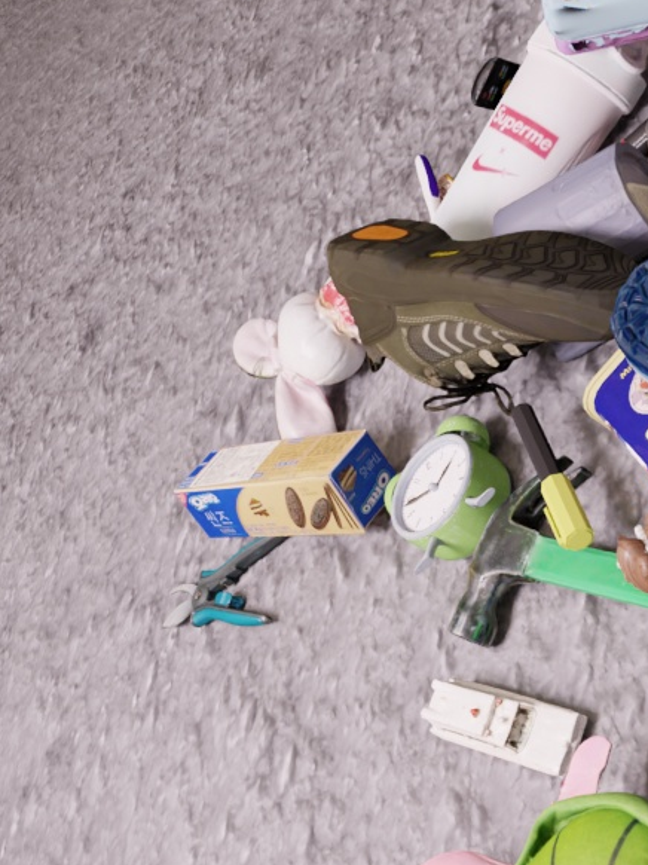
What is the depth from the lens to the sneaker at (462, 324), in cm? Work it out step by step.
Edges: (327, 250), (631, 274)
True size parallel to the image plane: about 20.4 cm
Apparent size = sqrt((631 - 327)^2 + (274 - 250)^2) = 305 px
Focal length: about 1360 px
Depth = focal length * true size / apparent size = 1360 * 20.4 / 305 = 91.0 cm
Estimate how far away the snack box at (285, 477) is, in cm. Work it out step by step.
Edges: (183, 502), (396, 472)
True size parallel to the image plane: about 16.9 cm
Apparent size = sqrt((396 - 183)^2 + (502 - 472)^2) = 215 px
Depth = focal length * true size / apparent size = 1360 * 16.9 / 215 = 106.9 cm
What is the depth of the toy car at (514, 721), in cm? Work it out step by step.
Edges: (428, 700), (576, 745)
True size parallel to the image plane: about 9.3 cm
Apparent size = sqrt((576 - 428)^2 + (745 - 700)^2) = 155 px
Depth = focal length * true size / apparent size = 1360 * 9.3 / 155 = 81.6 cm
